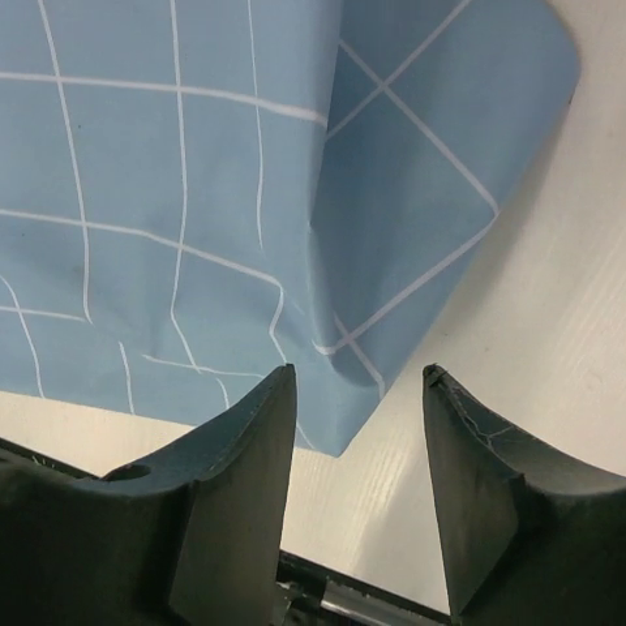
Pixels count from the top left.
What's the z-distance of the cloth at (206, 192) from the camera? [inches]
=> Approximately 11.4 inches
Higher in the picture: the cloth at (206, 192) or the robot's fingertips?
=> The cloth at (206, 192)
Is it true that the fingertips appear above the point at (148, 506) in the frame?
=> Yes
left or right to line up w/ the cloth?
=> Left
